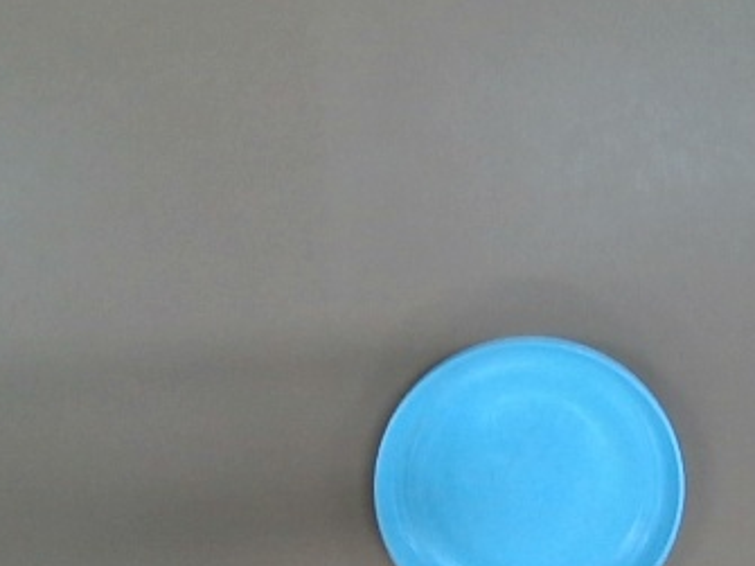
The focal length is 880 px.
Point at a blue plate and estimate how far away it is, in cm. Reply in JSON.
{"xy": [530, 465], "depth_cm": 57.4}
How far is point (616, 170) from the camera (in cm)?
53.8
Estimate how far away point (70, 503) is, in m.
0.596
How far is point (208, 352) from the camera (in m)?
0.571
